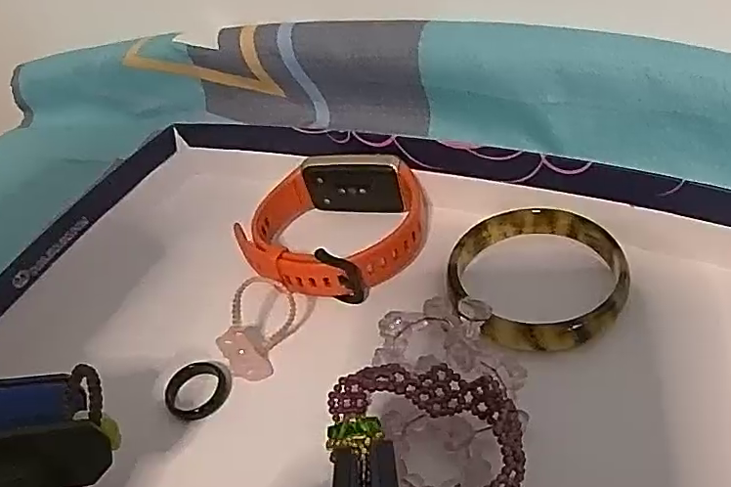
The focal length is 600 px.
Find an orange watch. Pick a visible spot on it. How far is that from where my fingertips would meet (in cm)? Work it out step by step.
Where the fingertips would meet: at (362, 482), depth ≈ 12.9 cm
Orange watch: at (345, 185), depth ≈ 23.6 cm
Forward = object depth - fingertip depth = 23.6 - 12.9 = 10.7 cm
Right of the fingertips ≈ -0.6 cm
Down from the fingertips ≈ -8.9 cm
Total distance = √(forward² + right² + down²) = √(10.7² + (-0.6)² + (-8.9)²) = 13.9 cm
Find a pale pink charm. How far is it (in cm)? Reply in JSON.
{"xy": [242, 348], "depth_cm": 19.8}
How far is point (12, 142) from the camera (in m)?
0.447
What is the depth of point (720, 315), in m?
0.169
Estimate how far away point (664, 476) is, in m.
0.140
